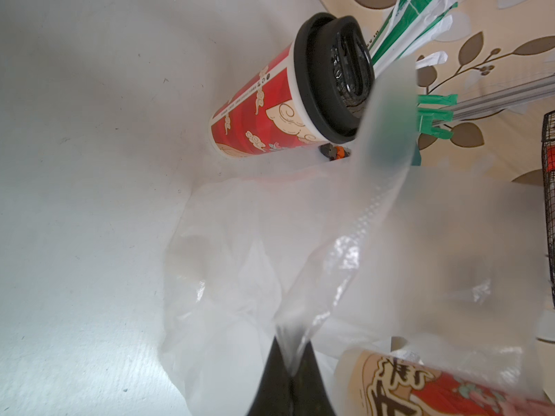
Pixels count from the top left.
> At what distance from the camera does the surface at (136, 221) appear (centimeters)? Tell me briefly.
The surface at (136, 221) sits 23.4 centimeters from the camera.
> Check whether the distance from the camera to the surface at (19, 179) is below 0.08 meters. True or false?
False.
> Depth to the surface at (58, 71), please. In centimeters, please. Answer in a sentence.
The z-distance from the camera to the surface at (58, 71) is 20.2 centimeters.
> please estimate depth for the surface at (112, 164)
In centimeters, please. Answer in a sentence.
Relative to the camera, the surface at (112, 164) sits at a depth of 22.4 centimeters.
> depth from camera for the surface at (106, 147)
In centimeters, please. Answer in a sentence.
The surface at (106, 147) appears at a camera distance of 22.1 centimeters.
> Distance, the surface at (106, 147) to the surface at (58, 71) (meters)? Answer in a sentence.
A straight line from the surface at (106, 147) to the surface at (58, 71) would be 0.062 meters long.
